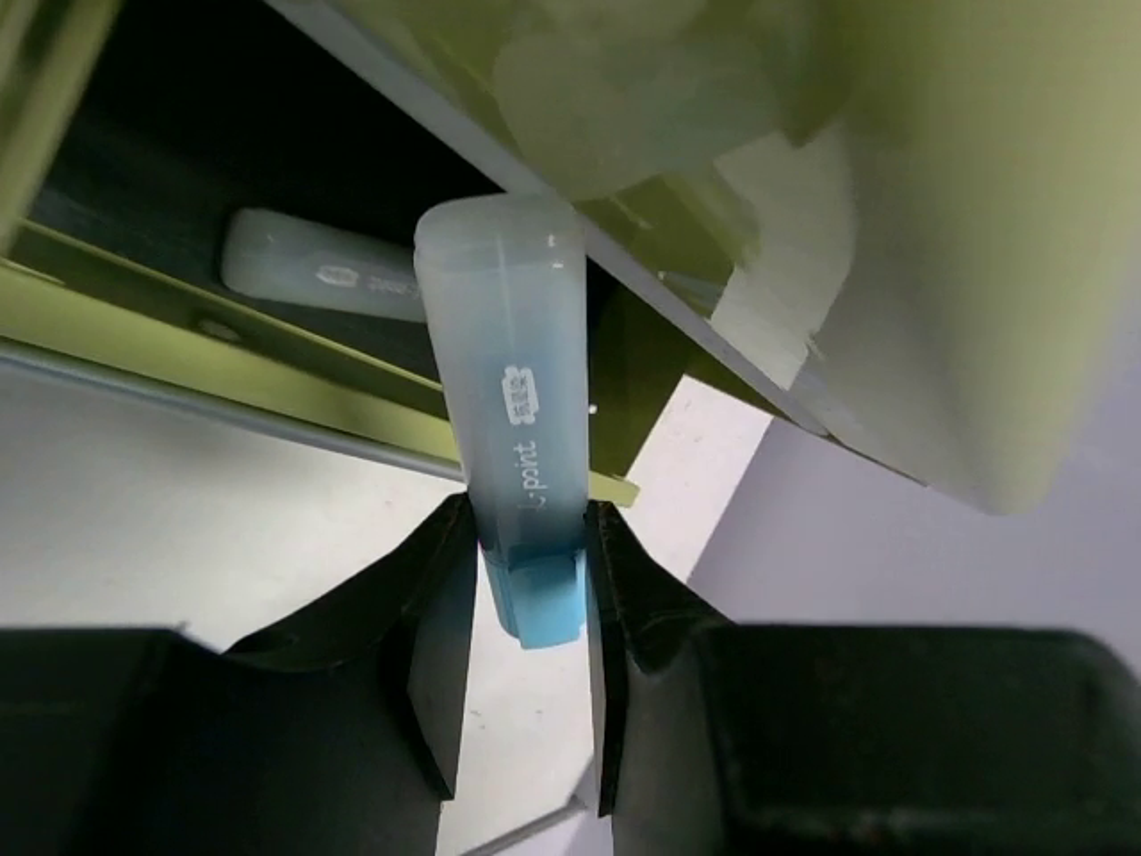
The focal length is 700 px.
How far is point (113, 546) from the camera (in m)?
0.224
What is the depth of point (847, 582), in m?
0.612
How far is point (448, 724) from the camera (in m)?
0.108
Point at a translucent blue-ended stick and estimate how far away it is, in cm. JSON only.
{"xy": [501, 259], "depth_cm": 9.5}
